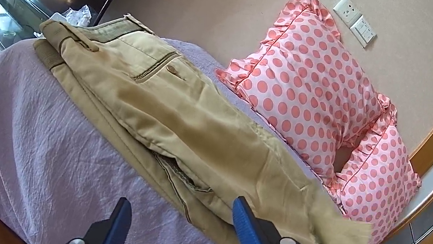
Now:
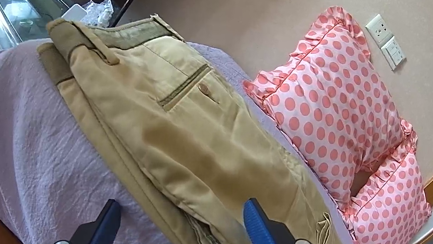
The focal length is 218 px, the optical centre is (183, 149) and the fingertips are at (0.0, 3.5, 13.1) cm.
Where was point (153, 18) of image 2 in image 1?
[126, 17]
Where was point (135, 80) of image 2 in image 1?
[112, 62]
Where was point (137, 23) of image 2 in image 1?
[112, 22]
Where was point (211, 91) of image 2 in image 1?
[178, 71]
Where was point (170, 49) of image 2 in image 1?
[140, 40]
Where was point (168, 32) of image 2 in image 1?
[140, 28]
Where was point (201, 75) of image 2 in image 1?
[169, 59]
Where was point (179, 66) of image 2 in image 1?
[149, 52]
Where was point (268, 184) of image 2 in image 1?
[235, 144]
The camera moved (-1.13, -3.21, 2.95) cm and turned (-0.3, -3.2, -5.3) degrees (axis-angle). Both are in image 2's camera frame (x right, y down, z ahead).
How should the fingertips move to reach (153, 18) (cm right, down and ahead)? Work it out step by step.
In image 1: (126, 17)
Lens distortion: too large to triangulate
Estimated depth ≈ 23.1 cm
Right of the camera ≈ -3.6 cm
Down from the camera ≈ -15.9 cm
Offset = (right, down, depth) − fingertips = (-3.6, -15.9, 23.1) − (0.0, 3.5, 13.1) = (-3.6, -19.4, 10.0) cm
Between the fingers? no
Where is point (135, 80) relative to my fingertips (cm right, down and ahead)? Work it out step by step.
In image 1: (112, 62)
Lens distortion: too large to triangulate
Estimated depth ≈ 13.8 cm
Right of the camera ≈ -3.2 cm
Down from the camera ≈ -4.6 cm
Offset = (right, down, depth) − fingertips = (-3.2, -4.6, 13.8) − (0.0, 3.5, 13.1) = (-3.2, -8.1, 0.7) cm
Between the fingers? no
